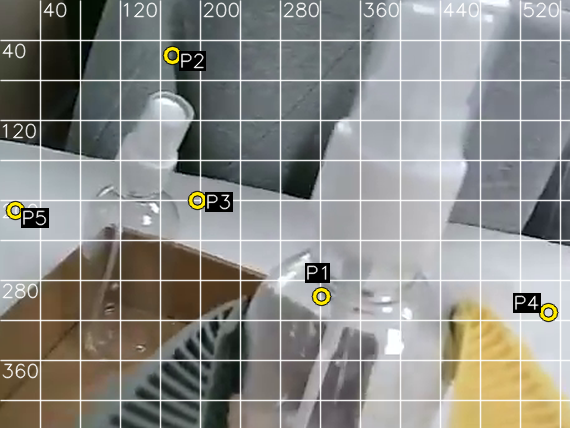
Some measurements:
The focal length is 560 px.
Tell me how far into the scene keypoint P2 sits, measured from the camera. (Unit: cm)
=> 50.2
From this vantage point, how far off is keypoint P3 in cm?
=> 49.9
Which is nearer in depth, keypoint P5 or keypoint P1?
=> keypoint P1
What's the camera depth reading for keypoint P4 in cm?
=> 45.4
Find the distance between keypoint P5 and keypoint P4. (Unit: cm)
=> 42.7
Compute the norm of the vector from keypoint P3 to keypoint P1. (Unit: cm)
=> 39.8
